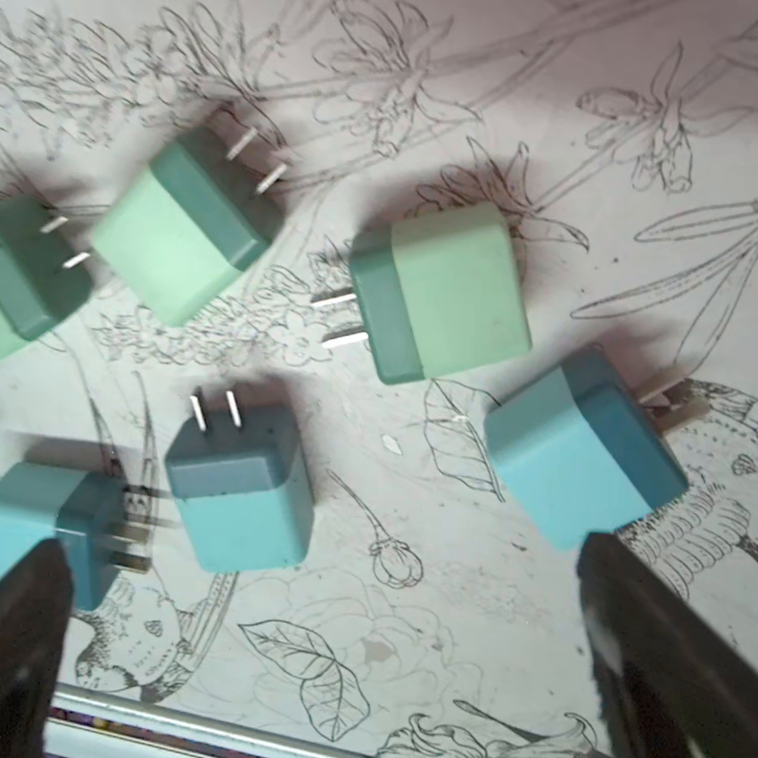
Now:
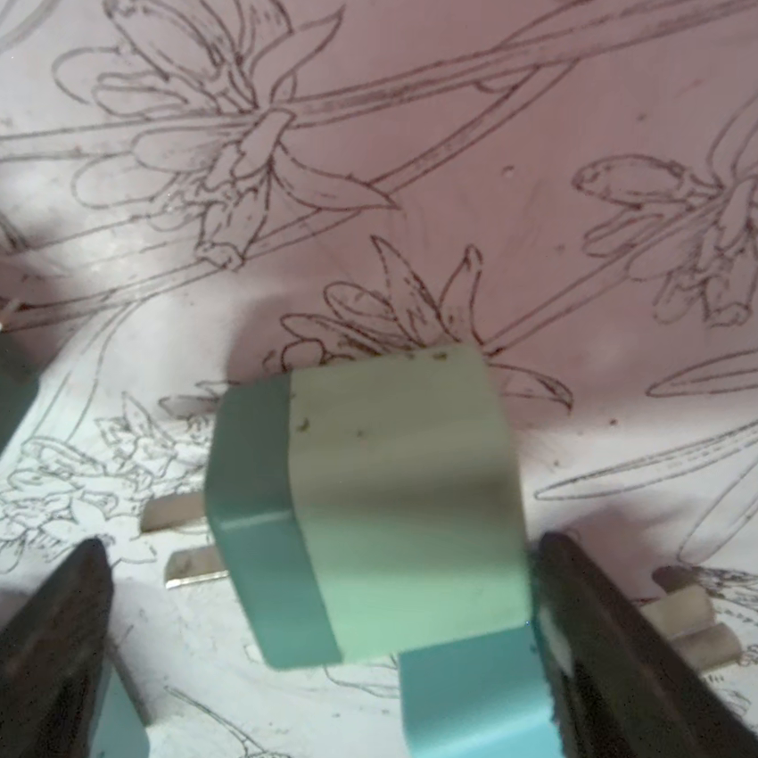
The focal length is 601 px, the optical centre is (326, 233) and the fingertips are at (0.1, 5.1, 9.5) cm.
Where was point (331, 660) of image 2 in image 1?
[417, 374]
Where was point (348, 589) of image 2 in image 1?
[422, 308]
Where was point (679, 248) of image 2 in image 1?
[642, 142]
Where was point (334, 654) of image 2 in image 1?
[418, 367]
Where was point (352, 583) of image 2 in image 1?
[424, 303]
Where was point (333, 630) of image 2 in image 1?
[416, 345]
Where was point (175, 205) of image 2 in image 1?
[364, 120]
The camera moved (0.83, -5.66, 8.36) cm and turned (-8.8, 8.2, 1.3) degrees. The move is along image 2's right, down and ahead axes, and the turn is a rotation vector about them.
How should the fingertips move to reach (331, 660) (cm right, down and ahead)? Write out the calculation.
In image 1: (417, 374)
Lens distortion: small
With the camera's turn undone = (417, 374) rotated by (8.8, -8.2, -1.3) degrees = (331, 277)
Disparity in y = 277 − 660 = -383 px
Pixels from centre = 277 − 233 = 44 px
Depth = (focal length × move down − pixels from centre × move ahead) ÷ disparity = (601 × (-5.66) − 44 × 8.36) ÷ (-383) = (-3401.66 − 367.84) ÷ (-383) = -3769.5 ÷ (-383) = 9.8 cm
Right of the camera ≈ 0.1 cm
Down from the camera ≈ 6.5 cm
From the fingertips = (right, down, depth) − fingertips = (0.1, 6.5, 9.8) − (0.1, 5.1, 9.5) = (0.0, 1.4, 0.3) cm
Would the fingertips close on that exact spot? maybe
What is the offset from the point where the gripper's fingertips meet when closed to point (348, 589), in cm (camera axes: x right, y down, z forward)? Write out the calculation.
In image 1: (422, 308)
Lens distortion: small
With the camera's turn undone = (422, 308) rotated by (8.8, -8.2, -1.3) degrees = (335, 214)
Disparity in y = 214 − 589 = -375 px
Pixels from centre = 214 − 233 = -19 px
Depth = (focal length × move down − pixels from centre × move ahead) ÷ disparity = (601 × (-5.66) − (-19) × 8.36) ÷ (-375) = (-3401.66 − (-158.84)) ÷ (-375) = -3242.82 ÷ (-375) = 8.6 cm
Right of the camera ≈ 0.3 cm
Down from the camera ≈ 4.8 cm
From the fingertips = (right, down, depth) − fingertips = (0.3, 4.8, 8.6) − (0.1, 5.1, 9.5) = (0.2, -0.3, -0.9) cm
Would the fingertips close on that exact spot? yes
